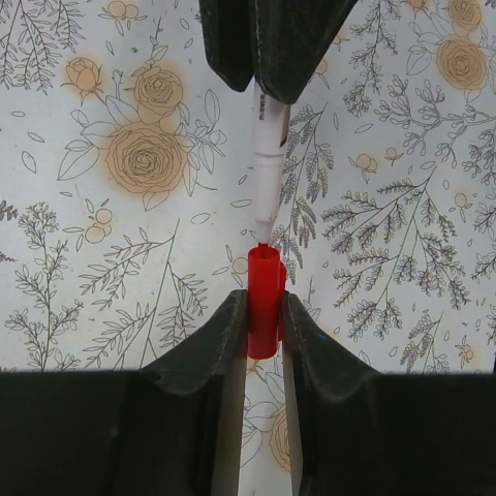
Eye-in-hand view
need width of the red marker cap located at [267, 286]
(Unit: m)
Answer:
0.011
how far away is the white marker located at [271, 114] from the red marker cap located at [267, 286]
(Unit: m)
Answer:
0.057
Depth-wise, the white marker or the red marker cap located at [267, 286]: which comes first?
Answer:
white marker
